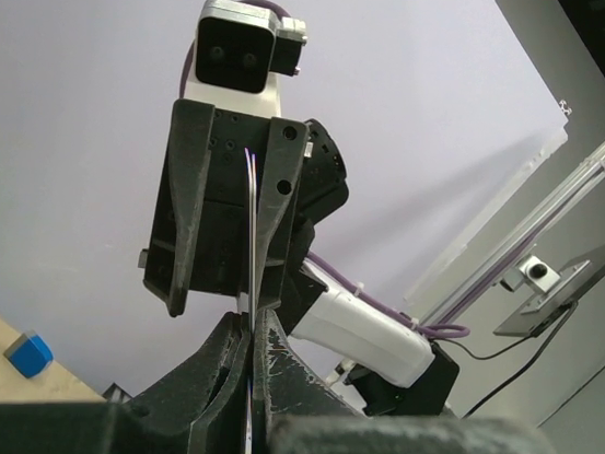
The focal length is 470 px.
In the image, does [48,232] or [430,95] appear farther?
[430,95]

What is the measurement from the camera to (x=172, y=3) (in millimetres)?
639

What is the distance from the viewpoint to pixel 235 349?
0.103m

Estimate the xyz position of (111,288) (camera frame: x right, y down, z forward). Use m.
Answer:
(-0.291, 0.093, 0.693)

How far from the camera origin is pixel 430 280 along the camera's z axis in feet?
2.977

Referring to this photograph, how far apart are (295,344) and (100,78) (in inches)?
19.43

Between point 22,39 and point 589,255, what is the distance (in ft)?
2.903

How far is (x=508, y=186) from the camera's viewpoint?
0.922m

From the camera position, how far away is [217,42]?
25.3 cm

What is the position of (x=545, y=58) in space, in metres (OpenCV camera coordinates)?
(1.229, -0.853, 2.469)

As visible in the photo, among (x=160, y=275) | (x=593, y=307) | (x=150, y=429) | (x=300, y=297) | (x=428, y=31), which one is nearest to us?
(x=150, y=429)

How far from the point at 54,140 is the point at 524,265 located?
75.3 cm

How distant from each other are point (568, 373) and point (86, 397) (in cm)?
309.3

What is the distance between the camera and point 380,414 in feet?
1.663

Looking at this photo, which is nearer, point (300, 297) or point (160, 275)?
point (160, 275)

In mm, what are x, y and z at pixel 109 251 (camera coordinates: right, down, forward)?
(-287, 36, 682)

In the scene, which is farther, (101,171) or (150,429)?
(101,171)

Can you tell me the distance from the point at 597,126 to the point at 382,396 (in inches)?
106.89

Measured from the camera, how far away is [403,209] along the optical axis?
0.850 m

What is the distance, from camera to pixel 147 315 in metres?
0.714

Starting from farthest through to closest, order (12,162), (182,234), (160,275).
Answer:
1. (12,162)
2. (160,275)
3. (182,234)

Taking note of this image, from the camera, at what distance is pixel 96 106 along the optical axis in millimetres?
640

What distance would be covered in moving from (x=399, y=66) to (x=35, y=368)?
70.9cm
